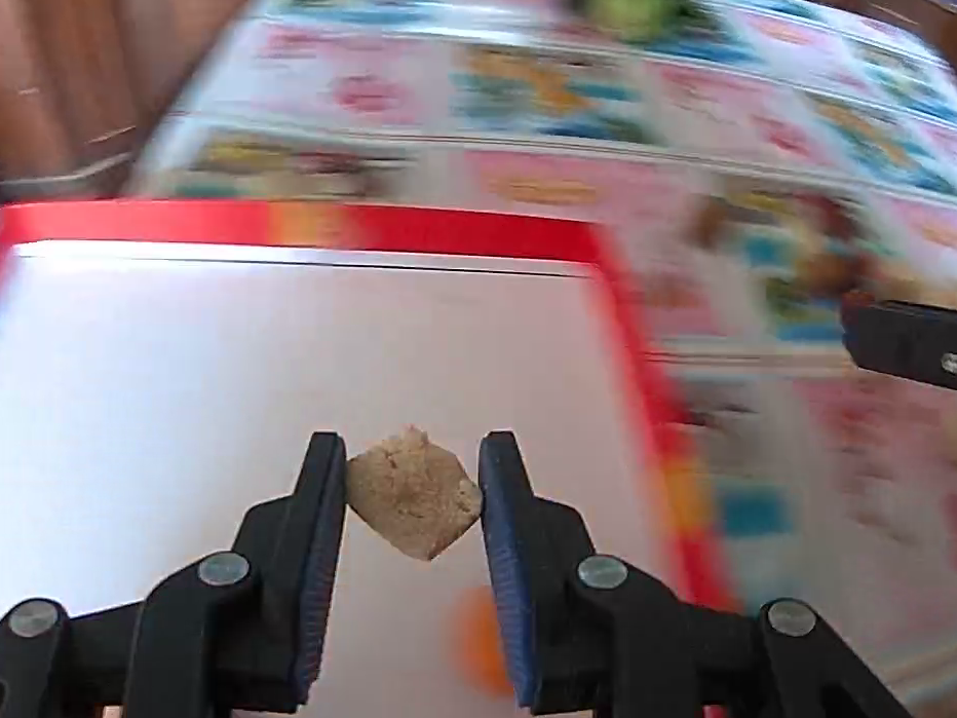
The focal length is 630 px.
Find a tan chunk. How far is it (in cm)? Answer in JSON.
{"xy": [412, 487], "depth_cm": 11.3}
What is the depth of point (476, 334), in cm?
23.9
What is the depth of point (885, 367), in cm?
12.5
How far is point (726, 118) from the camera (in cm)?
38.1
